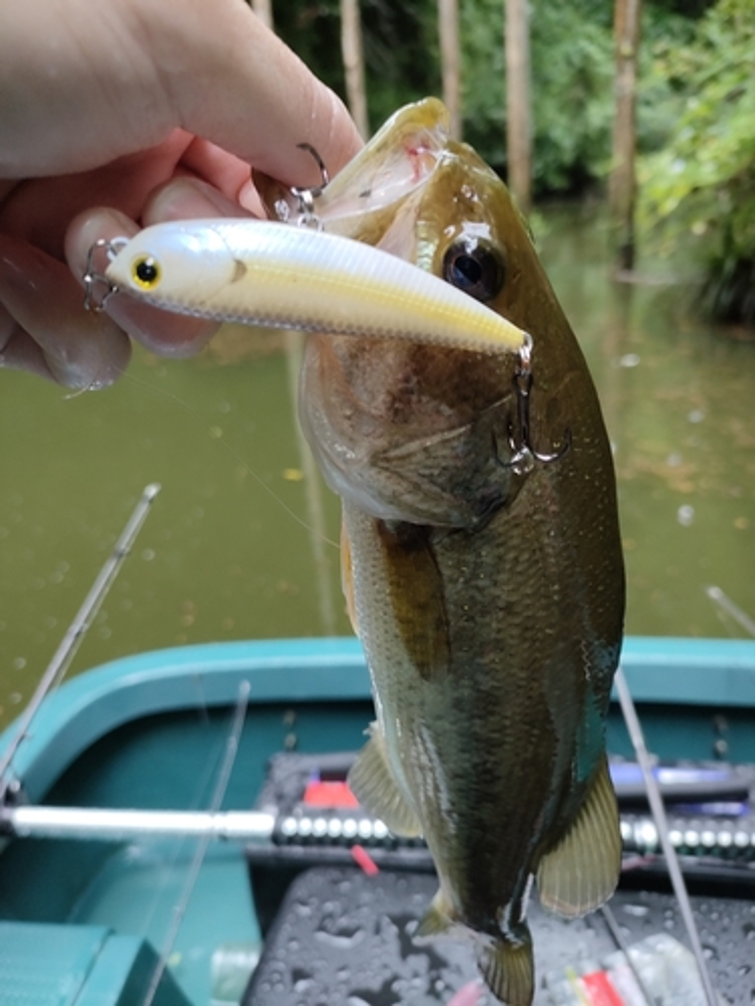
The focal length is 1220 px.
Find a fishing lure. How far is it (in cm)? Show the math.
Location: (294, 284)
Edge pixels: (93, 248), (524, 332)
Apparent size = sqrt((524 - 93)^2 + (332 - 248)^2) = 439 px
Physical size ≈ 8.0 cm
Distance from the camera = focal length * physical size / apparent size = 1220 * 8.0 / 439 = 22.2 cm
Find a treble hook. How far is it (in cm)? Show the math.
Location: (524, 443)
Edge pixels: (526, 332), (528, 471)
Apparent size = sqrt((528 - 526)^2 + (471 - 332)^2) = 139 px
Physical size ≈ 3.3 cm
Distance from the camera = focal length * physical size / apparent size = 1220 * 3.3 / 139 = 29.0 cm
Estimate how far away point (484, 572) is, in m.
0.298
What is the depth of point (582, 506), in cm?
29.9
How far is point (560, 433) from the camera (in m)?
0.291
